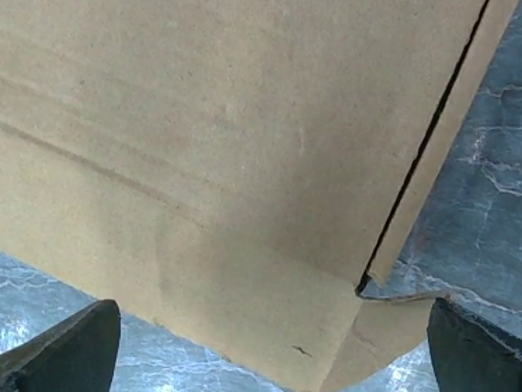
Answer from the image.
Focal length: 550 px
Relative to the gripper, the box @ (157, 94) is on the left.
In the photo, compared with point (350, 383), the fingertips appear higher.
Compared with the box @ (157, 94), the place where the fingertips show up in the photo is lower.
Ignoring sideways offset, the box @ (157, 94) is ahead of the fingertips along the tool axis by 4cm.
